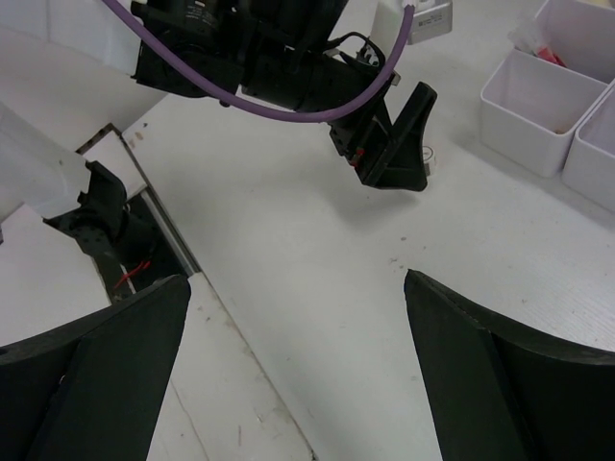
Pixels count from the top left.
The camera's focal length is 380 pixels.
Where along the depth axis is the arm mount near x=101, y=216, counting from the camera?

42.8 centimetres.

Where along the depth axis is the point at x=536, y=377, counting from the camera?

6.3 centimetres.

Where along the depth axis is the point at x=282, y=253, counting from the camera?

46.3 centimetres.

Where along the depth axis is the containers near x=533, y=110, counting from the camera?

39.5 centimetres.

